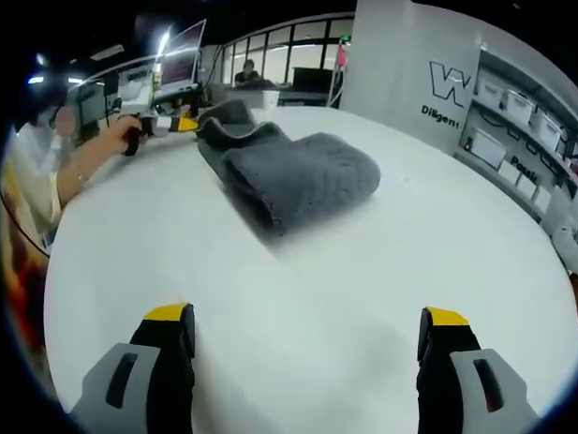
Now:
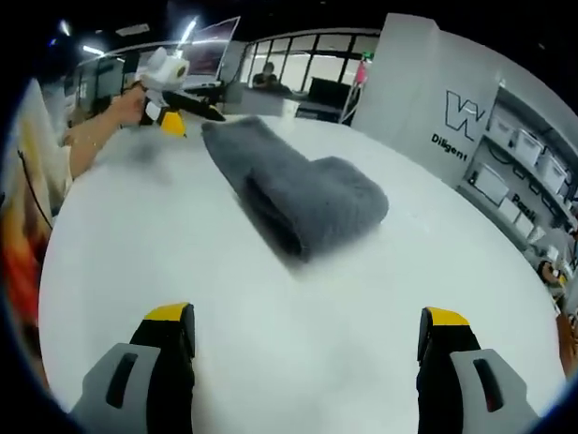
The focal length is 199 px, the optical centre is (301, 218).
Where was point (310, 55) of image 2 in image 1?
[288, 47]
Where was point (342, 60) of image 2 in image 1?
[321, 47]
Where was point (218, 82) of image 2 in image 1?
[195, 84]
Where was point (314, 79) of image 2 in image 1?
[296, 69]
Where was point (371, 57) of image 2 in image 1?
[349, 39]
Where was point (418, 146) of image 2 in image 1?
[409, 120]
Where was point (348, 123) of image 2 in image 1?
[336, 106]
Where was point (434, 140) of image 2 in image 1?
[424, 111]
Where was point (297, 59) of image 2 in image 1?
[276, 53]
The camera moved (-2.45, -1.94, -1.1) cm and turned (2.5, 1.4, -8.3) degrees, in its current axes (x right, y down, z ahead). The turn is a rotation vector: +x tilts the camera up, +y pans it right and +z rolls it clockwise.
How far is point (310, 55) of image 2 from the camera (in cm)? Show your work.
Match in image 1: (288, 47)
Lens distortion: too large to triangulate
Depth by eye: about 329.2 cm
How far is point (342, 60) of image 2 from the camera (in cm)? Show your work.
Match in image 1: (321, 47)
Lens distortion: too large to triangulate
Depth by eye: about 286.0 cm
